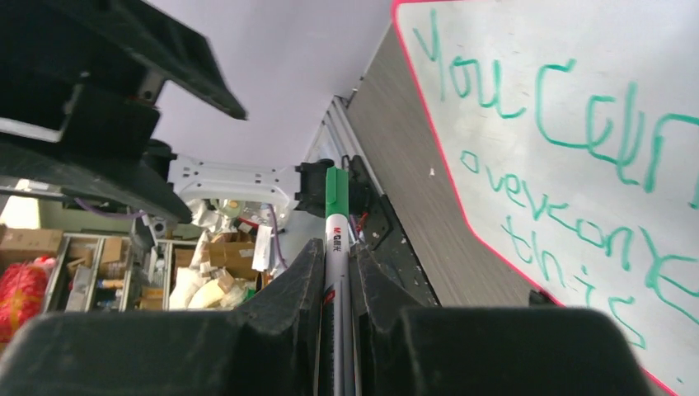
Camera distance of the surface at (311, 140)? 93.7 cm
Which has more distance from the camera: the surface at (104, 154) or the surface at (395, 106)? The surface at (395, 106)
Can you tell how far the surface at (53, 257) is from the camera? 380.1 cm
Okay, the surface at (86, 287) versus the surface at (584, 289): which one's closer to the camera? The surface at (584, 289)
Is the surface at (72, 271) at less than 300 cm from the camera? No
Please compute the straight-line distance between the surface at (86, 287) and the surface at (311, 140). 402.7 cm
